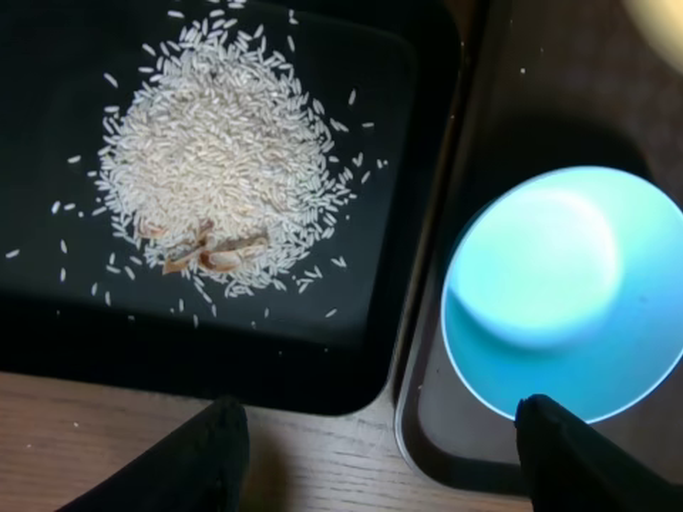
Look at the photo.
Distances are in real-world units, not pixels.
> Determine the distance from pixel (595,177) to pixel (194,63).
187 mm.
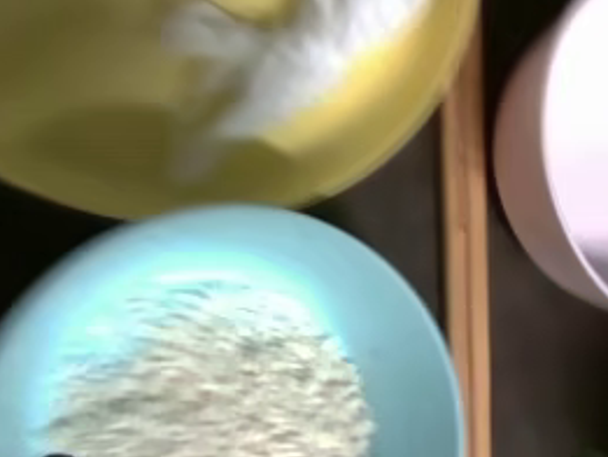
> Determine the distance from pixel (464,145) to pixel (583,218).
53 mm.
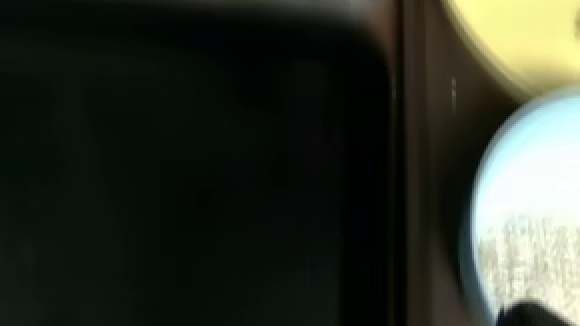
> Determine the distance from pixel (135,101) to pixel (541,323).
221 mm.
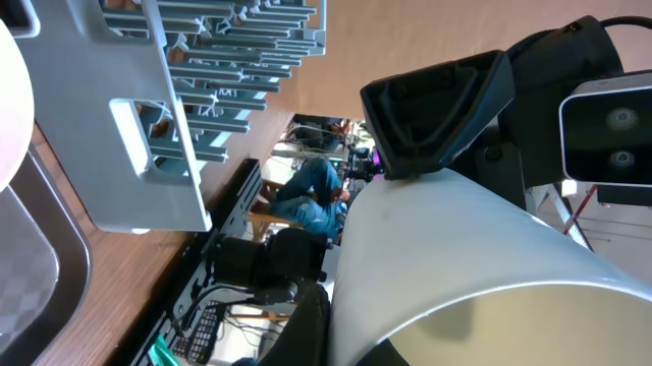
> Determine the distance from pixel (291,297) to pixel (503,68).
360 mm.
